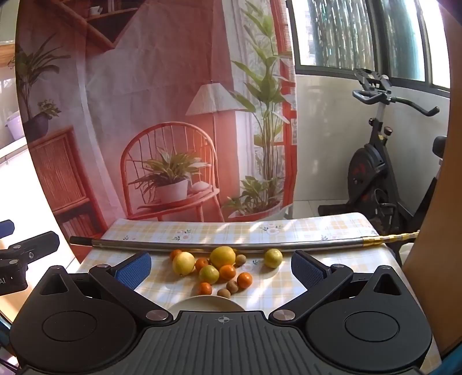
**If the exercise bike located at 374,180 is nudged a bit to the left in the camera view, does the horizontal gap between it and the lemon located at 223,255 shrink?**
yes

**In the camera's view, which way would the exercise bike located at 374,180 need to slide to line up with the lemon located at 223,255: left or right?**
left

